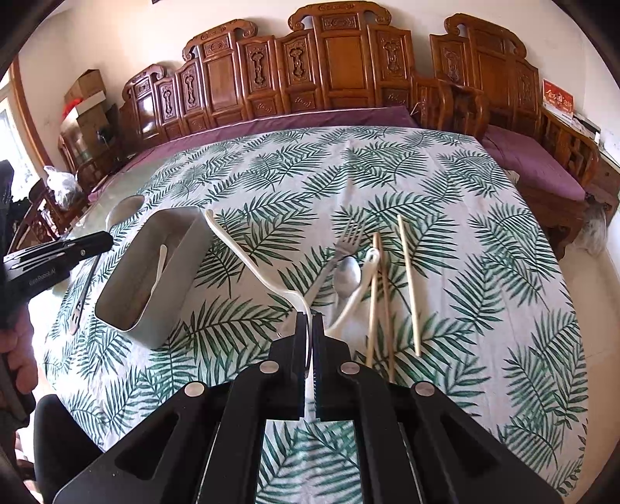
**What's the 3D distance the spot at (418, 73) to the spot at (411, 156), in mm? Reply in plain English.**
distance from the spot at (418, 73) to the spot at (411, 156) is roughly 878 mm

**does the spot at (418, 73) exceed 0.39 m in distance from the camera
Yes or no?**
yes

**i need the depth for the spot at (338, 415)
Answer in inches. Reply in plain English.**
The spot at (338, 415) lies at roughly 2.6 in from the camera.

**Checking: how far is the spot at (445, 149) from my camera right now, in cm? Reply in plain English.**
From where the picture was taken, the spot at (445, 149) is about 44.1 cm away.

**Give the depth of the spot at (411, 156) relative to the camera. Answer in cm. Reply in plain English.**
In camera coordinates, the spot at (411, 156) has a depth of 42.7 cm.

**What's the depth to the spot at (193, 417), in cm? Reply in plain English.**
The estimated depth of the spot at (193, 417) from the camera is 5.2 cm.

